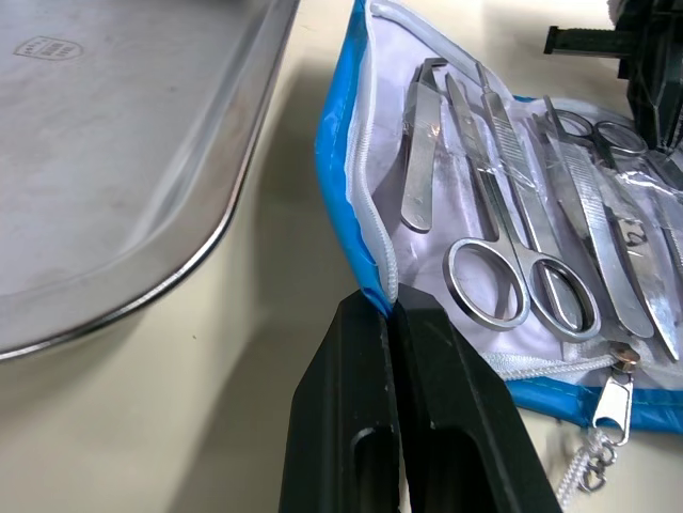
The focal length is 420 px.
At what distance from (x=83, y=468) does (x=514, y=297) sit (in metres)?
0.103

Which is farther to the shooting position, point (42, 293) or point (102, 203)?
point (102, 203)

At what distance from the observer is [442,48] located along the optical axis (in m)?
0.174

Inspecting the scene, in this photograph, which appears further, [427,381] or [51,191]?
[51,191]

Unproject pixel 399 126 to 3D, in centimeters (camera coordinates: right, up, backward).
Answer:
(1.8, 4.2, -13.5)

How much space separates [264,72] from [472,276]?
9.6 centimetres

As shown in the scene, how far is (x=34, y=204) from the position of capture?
12.2 centimetres

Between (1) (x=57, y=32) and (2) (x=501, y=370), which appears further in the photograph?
(1) (x=57, y=32)

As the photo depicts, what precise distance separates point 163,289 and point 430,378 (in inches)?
2.02

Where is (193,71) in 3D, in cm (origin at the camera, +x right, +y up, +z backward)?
(-6.8, 8.4, -18.6)

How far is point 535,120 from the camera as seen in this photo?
0.567 ft

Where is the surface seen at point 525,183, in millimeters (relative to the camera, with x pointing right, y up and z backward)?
(60, 25, -139)

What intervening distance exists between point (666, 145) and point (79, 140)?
23.7cm

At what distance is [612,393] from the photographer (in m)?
0.100

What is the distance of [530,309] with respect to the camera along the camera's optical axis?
0.108m

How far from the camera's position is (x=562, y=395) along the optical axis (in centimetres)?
10.0

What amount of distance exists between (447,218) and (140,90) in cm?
13.8

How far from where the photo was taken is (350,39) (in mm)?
143

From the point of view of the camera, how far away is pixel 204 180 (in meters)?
0.102

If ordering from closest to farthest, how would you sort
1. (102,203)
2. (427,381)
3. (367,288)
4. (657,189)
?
(427,381), (367,288), (102,203), (657,189)

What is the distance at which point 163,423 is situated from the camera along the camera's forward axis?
0.086 metres

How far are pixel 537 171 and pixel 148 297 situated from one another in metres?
0.130

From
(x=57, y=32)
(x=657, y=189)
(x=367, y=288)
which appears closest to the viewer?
(x=367, y=288)
